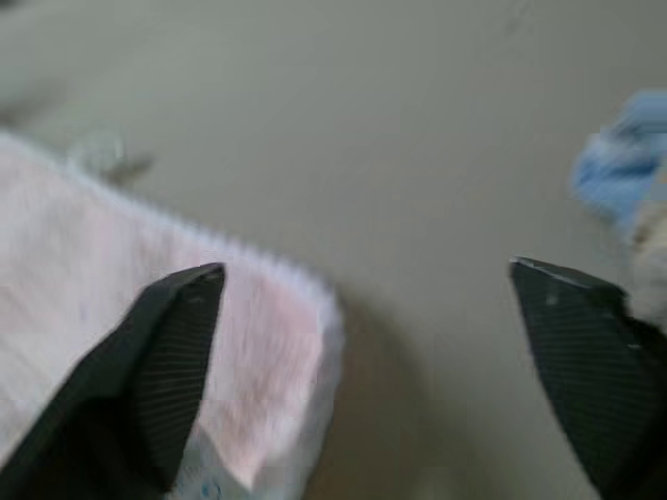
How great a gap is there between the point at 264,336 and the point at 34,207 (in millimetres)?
185

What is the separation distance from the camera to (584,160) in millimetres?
176

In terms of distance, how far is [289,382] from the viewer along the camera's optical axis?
0.452 feet

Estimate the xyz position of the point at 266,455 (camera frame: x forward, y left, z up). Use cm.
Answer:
(12.5, 1.9, -6.4)

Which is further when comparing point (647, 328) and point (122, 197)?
point (122, 197)

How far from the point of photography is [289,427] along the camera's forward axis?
0.129 metres

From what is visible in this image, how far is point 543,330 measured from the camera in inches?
3.38

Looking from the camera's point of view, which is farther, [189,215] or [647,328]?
[189,215]

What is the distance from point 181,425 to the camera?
72mm

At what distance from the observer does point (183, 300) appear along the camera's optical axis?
76 mm

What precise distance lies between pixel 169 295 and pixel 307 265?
106 millimetres

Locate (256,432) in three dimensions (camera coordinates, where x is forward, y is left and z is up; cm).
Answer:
(13.0, 2.3, -5.9)

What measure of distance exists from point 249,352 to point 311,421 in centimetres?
3.3

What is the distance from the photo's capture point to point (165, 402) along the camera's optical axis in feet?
0.218

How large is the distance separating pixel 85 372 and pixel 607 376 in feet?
0.268

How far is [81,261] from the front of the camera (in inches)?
8.04

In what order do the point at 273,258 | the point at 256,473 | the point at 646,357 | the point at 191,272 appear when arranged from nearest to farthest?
the point at 646,357
the point at 191,272
the point at 256,473
the point at 273,258

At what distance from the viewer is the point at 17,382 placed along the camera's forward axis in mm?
167

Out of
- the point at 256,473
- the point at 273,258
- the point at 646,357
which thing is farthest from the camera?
the point at 273,258

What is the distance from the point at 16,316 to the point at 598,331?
23.0 cm

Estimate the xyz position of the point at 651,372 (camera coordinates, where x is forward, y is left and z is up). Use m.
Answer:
(0.059, -0.047, -0.018)

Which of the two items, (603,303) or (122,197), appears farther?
(122,197)

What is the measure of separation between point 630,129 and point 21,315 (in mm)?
276
